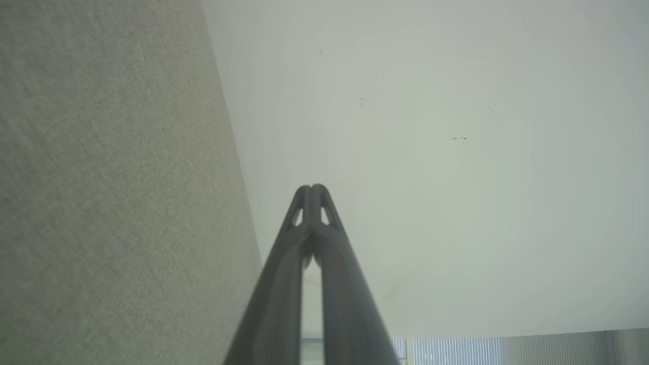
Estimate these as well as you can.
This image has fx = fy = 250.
The camera is separated from the surface at [103, 48] by 150 millimeters.
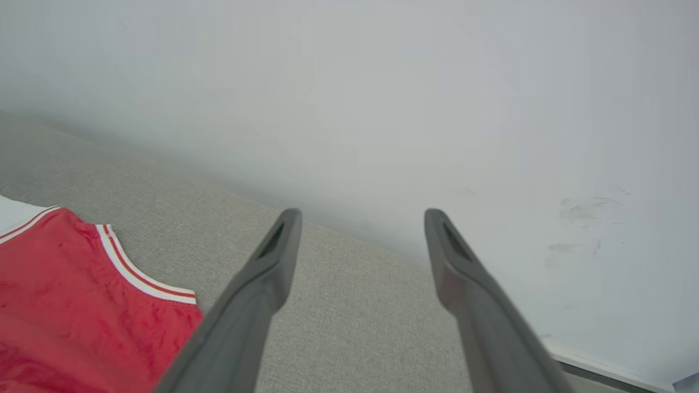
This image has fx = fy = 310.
The camera is separated from the surface at [248, 323] by 72 millimeters.
